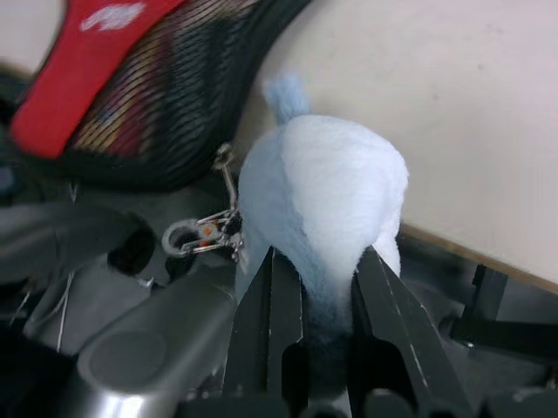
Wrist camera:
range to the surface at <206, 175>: 19 cm.
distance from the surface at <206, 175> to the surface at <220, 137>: 2 cm.
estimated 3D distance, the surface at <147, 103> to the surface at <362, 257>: 16 cm.
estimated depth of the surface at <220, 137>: 18 cm.
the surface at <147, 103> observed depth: 18 cm.
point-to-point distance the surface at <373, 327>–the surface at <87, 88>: 20 cm.
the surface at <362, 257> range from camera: 7 cm.
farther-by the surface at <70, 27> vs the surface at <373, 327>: 15 cm.
